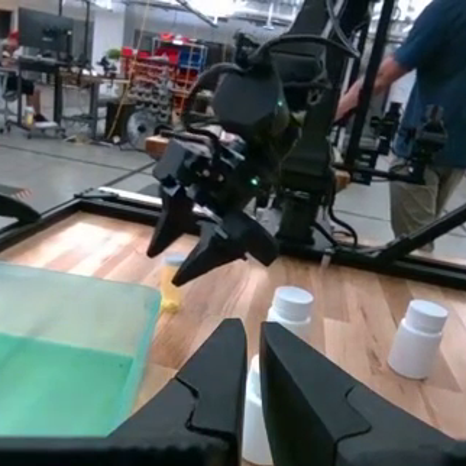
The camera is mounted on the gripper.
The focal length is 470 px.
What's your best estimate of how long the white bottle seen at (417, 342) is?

7.9 centimetres.

